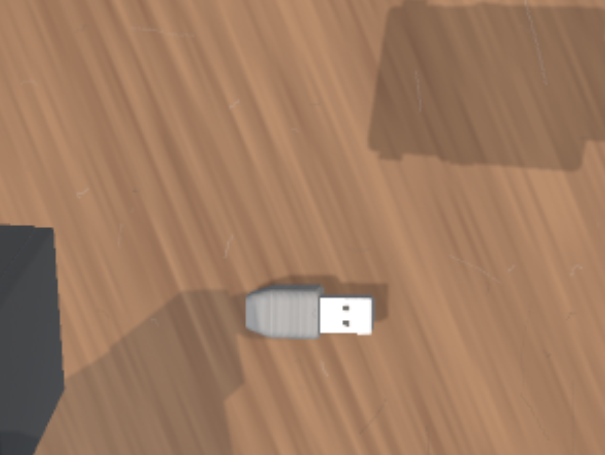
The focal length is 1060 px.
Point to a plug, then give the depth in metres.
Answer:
(306, 313), 0.244 metres

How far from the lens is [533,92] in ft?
0.786

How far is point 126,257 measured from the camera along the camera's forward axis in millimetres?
260

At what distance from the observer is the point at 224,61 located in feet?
0.821

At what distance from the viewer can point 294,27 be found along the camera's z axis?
247 millimetres

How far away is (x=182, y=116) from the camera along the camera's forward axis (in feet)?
0.832

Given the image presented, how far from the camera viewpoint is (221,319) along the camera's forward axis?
25.8cm

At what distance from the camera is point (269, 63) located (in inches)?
9.79

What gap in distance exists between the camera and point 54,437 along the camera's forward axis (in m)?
0.269
